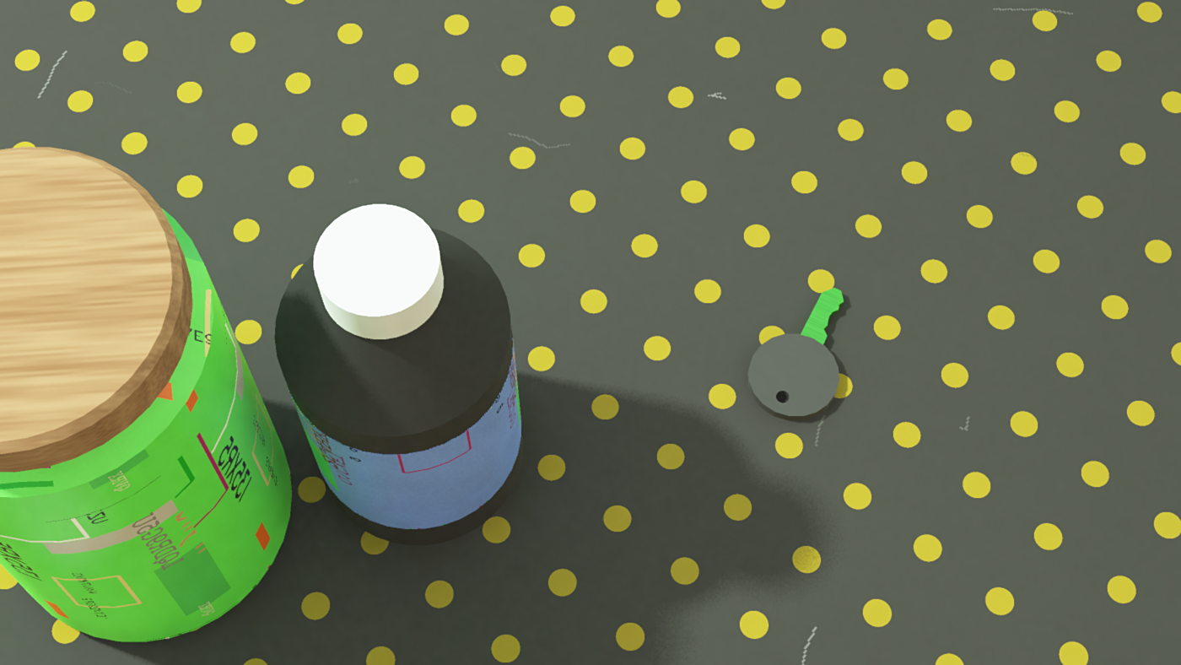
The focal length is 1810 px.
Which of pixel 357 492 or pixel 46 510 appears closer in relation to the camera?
pixel 46 510

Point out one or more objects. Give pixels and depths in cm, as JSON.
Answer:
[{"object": "key", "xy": [798, 367], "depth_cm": 55.0}]

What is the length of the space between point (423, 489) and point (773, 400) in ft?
0.386

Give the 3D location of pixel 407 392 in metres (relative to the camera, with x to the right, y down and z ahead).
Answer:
(-0.045, 0.015, 0.447)

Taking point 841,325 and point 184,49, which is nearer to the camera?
point 841,325

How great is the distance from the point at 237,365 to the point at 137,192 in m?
0.058

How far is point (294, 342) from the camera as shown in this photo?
45.5cm

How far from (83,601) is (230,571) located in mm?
41

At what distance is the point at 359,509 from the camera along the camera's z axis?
513mm

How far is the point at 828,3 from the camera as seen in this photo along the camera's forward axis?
0.611m

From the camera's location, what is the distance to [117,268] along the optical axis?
40.5 cm

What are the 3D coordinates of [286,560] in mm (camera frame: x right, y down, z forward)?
(-89, 67, 529)

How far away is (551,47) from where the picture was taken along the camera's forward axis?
60.4 cm

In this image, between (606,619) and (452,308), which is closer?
(452,308)

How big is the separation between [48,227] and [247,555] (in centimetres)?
12.8

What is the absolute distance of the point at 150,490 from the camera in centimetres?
42.6

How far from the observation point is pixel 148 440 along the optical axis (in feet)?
1.339

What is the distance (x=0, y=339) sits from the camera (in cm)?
39.8
